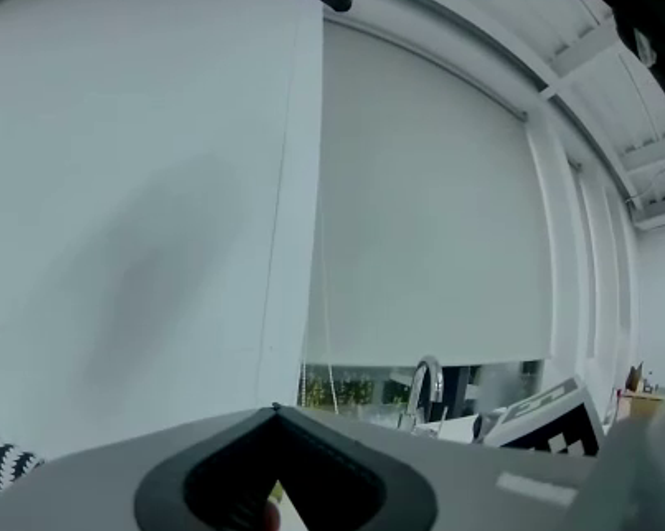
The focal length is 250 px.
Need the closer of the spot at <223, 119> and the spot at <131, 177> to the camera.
The spot at <131, 177>.
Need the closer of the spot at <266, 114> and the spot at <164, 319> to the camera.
The spot at <164, 319>.
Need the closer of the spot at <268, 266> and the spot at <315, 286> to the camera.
The spot at <268, 266>.
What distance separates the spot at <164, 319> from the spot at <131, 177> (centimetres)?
Roughly 34.3 cm.
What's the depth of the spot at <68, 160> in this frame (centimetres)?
Roughly 38.1 cm.
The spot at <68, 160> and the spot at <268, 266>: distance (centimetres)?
Roughly 58.6 cm.
